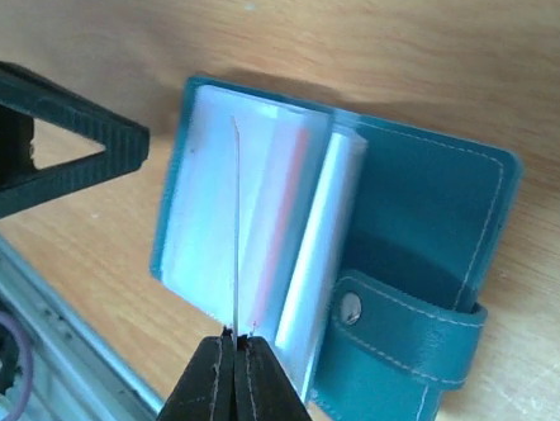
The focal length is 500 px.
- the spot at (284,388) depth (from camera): 7.2 centimeters
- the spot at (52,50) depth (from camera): 30.7 centimeters
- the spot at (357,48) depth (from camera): 18.7 centimeters
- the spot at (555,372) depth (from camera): 16.0 centimeters
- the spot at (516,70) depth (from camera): 15.8 centimeters
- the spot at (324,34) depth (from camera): 19.5 centimeters
